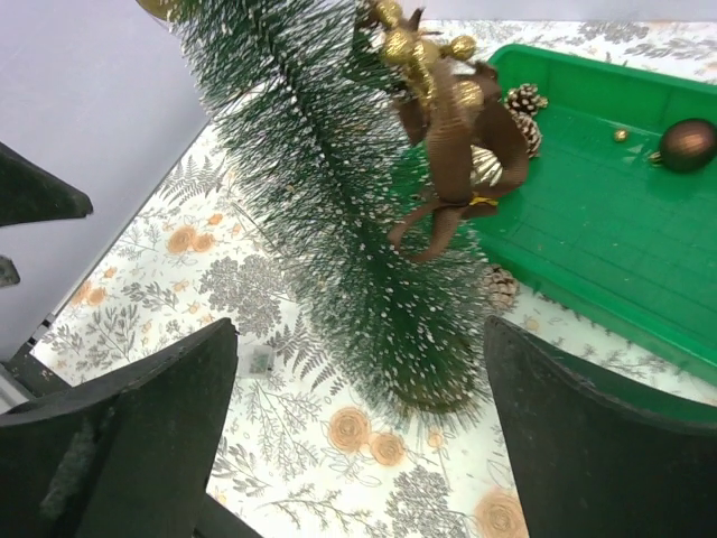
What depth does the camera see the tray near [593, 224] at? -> I'd estimate 425 mm.
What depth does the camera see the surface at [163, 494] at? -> I'd estimate 94 mm.
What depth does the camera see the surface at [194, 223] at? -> I'd estimate 614 mm.
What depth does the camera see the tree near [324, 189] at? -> I'd estimate 211 mm.
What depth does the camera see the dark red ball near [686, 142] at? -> I'd estimate 397 mm.
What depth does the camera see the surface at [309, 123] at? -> I'd estimate 194 mm.
